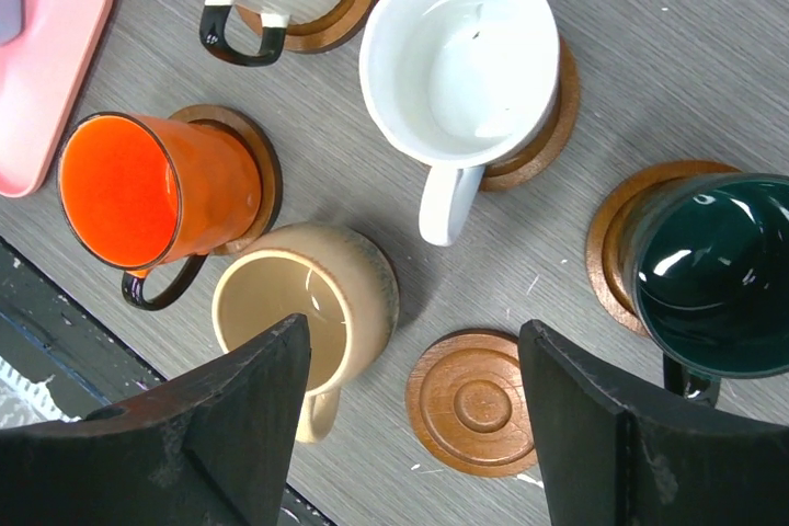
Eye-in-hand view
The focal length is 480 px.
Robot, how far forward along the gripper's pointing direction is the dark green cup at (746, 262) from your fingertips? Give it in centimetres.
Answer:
9.1
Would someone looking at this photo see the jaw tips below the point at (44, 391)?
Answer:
No.
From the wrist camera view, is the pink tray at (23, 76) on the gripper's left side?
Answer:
Yes.
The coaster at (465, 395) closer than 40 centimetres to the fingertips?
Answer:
Yes.
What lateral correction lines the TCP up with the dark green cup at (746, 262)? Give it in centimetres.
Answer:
right by 18.7
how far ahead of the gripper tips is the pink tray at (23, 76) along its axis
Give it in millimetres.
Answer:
280
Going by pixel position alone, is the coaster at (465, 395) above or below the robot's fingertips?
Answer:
Below.
